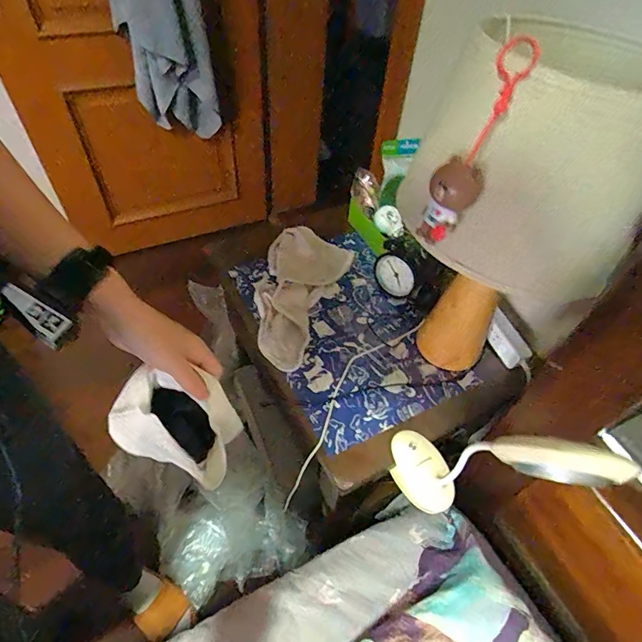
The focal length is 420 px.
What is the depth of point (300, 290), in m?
0.808
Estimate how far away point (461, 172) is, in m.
0.389
